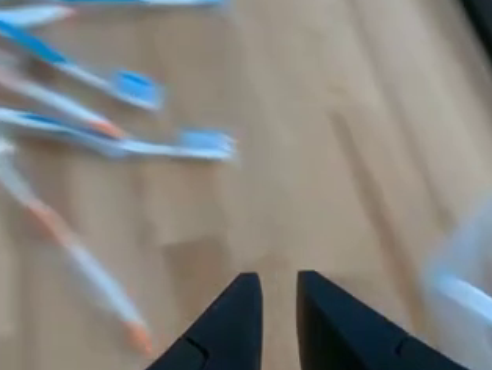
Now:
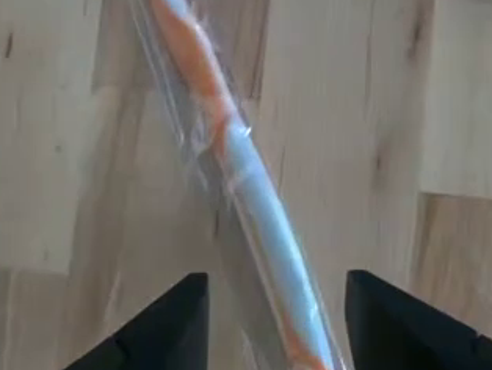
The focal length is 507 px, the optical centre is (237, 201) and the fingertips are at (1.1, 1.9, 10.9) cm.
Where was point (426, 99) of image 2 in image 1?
[152, 209]
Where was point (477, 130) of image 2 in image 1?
[178, 214]
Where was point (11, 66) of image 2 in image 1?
out of view
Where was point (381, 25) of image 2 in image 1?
[122, 187]
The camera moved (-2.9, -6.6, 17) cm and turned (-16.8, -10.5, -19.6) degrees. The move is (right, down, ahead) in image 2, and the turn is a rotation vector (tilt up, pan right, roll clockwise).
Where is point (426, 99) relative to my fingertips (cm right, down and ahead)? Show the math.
In image 1: (152, 209)
Lens distortion: small
With the camera's turn undone = (152, 209) rotated by (16.8, 10.5, 19.6) degrees = (271, 46)
Parallax in x = 271 - 426 = -155 px
Pixels from centre = 271 - 237 = 34 px
Depth = (focal length × move right - pixels from centre × move ahead) / parallax = (507 × (-2.9) - 34 × 17) / (-155) = (-1470.3 - 578) / (-155) = -2048.3 / (-155) = 13.2 cm
Right of the camera = (x - centre x) × depth / focal length = (426 - 237) × 13.2 / 507 = 4.9 cm
Down from the camera = (y - centre y) × depth / focal length = (99 - 201) × 13.2 / 507 = -2.7 cm
Offset = (right, down, depth) - fingertips = (4.9, -2.7, 13.2) - (1.1, 1.9, 10.9) = (3.8, -4.6, 2.3) cm
Is that point where the fingertips would close? no
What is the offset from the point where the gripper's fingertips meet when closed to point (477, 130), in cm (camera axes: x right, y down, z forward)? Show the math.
In image 1: (178, 214)
Lens distortion: small
With the camera's turn undone = (178, 214) rotated by (16.8, 10.5, 19.6) degrees = (295, 59)
Parallax in x = 295 - 477 = -182 px
Pixels from centre = 295 - 237 = 58 px
Depth = (focal length × move right - pixels from centre × move ahead) / parallax = (507 × (-2.9) - 58 × 17) / (-182) = (-1470.3 - 986) / (-182) = -2456.3 / (-182) = 13.5 cm
Right of the camera = (x - centre x) × depth / focal length = (477 - 237) × 13.5 / 507 = 6.4 cm
Down from the camera = (y - centre y) × depth / focal length = (130 - 201) × 13.5 / 507 = -1.9 cm
Offset = (right, down, depth) - fingertips = (6.4, -1.9, 13.5) - (1.1, 1.9, 10.9) = (5.3, -3.8, 2.6) cm
Is that point where the fingertips would close? no
